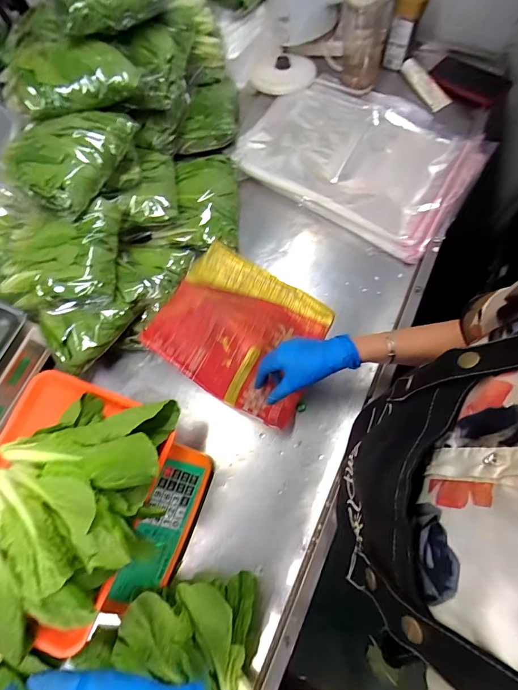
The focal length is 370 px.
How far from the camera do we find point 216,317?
637mm

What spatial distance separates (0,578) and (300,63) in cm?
113.3

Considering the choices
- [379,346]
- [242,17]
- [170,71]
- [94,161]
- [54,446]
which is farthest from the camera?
[242,17]

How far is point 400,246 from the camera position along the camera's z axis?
0.70 meters

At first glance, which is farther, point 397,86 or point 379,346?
point 397,86

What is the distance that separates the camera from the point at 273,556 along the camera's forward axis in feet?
1.95

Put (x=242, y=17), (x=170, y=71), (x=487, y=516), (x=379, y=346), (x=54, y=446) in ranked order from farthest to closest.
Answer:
(x=242, y=17)
(x=170, y=71)
(x=379, y=346)
(x=54, y=446)
(x=487, y=516)

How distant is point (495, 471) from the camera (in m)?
0.23

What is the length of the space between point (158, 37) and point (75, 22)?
162mm

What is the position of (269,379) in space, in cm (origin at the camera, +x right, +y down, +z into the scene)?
(1.8, 5.8, 62.5)

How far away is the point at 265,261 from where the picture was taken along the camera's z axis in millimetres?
743

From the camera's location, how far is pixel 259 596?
55.3 cm

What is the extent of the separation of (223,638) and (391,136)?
933 mm

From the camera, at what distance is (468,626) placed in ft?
0.69

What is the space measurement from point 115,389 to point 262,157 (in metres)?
0.56

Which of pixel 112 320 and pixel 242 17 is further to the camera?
pixel 242 17

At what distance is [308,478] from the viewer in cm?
59.8

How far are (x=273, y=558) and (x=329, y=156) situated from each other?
77.1 cm

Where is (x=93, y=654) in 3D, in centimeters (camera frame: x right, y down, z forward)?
(-21.9, 40.8, 49.2)

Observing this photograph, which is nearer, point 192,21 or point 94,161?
point 94,161

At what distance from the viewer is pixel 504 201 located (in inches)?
41.33

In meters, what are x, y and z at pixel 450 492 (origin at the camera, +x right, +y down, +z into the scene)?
(0.132, 0.101, 0.256)

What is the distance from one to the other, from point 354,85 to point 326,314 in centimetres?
57.5
